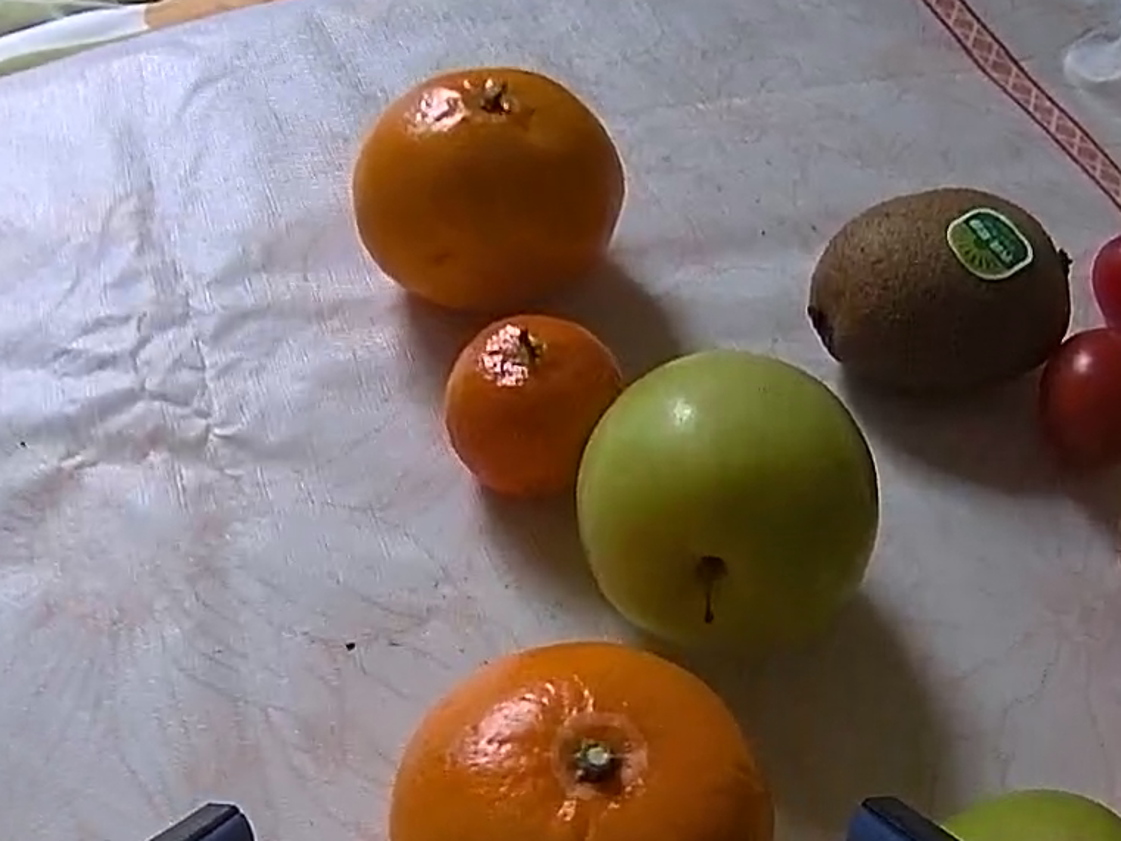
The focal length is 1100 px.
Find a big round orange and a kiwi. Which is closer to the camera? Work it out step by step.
Big round orange: at (582, 813), depth ≈ 14.6 cm
Kiwi: at (942, 289), depth ≈ 22.4 cm
Depths: 14.6 < 22.4
Answer: big round orange
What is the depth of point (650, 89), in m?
0.31
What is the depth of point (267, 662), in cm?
20.3
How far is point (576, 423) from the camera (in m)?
0.21
